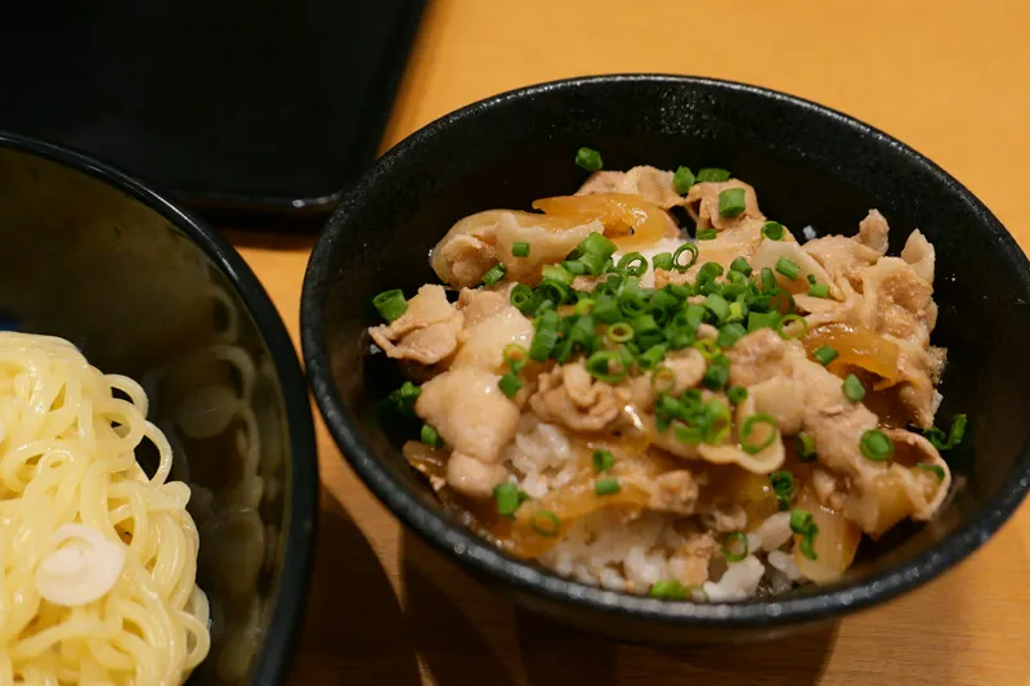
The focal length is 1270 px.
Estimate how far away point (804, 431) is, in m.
0.248
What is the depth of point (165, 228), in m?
0.269
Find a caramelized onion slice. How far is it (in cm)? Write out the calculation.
Pixel: (858, 350)
Edges: (809, 332), (900, 371)
Span in pixels = √((900 - 809)² + (371 - 332)²) = 99 px
True span ≈ 2.0 cm
Depth = focal length · true span / span in pixels = 1270 · 2.0 / 99 = 25.7 cm
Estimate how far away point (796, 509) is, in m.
0.249
